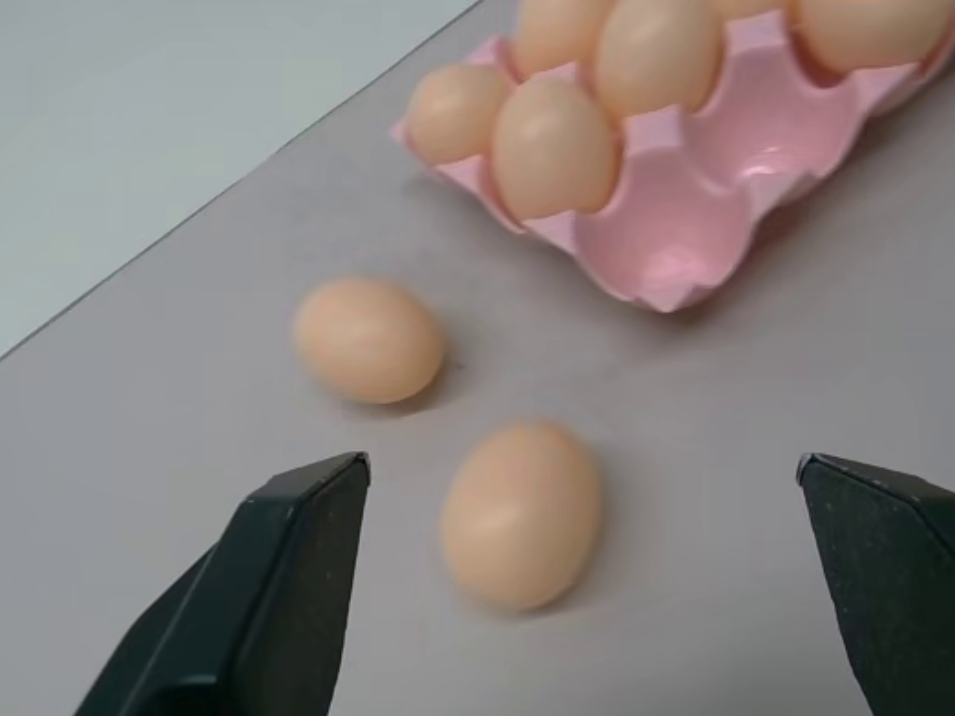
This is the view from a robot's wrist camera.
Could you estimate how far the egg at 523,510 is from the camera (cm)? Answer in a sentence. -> The egg at 523,510 lies at roughly 16 centimeters from the camera.
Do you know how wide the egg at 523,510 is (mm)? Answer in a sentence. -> The real width of the egg at 523,510 is roughly 37 millimeters.
